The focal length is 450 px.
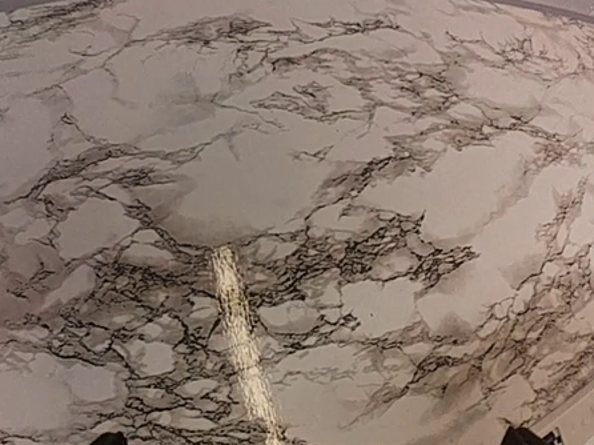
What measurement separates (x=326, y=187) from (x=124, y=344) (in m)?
0.183

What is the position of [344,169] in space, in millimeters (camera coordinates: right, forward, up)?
(37, 349, 41)

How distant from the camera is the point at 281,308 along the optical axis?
0.294 m

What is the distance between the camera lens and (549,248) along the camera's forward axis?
36.8 cm

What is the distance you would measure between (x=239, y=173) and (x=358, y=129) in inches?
4.36

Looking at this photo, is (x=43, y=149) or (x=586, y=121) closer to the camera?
(x=43, y=149)

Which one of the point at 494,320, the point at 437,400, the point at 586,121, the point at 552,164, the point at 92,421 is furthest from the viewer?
the point at 586,121

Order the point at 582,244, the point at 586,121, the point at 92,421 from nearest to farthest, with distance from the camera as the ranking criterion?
the point at 92,421 < the point at 582,244 < the point at 586,121

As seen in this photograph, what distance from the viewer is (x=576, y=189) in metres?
0.410

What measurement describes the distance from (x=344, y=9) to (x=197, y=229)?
11.18 inches

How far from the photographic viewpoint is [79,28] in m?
0.350

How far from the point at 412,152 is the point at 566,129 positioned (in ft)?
0.748

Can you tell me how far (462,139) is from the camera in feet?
1.292

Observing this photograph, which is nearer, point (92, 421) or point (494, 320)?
point (92, 421)

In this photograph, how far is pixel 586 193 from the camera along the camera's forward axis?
1.354 ft

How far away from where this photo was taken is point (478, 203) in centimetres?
36.9

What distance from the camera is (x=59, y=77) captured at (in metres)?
0.326

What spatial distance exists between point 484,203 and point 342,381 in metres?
0.201

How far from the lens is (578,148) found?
1.441 feet

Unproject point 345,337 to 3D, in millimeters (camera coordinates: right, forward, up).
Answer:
(33, 296, -78)

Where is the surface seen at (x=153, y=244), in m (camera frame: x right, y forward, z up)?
(-0.096, 0.292, -0.015)

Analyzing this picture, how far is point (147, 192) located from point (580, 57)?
594 mm
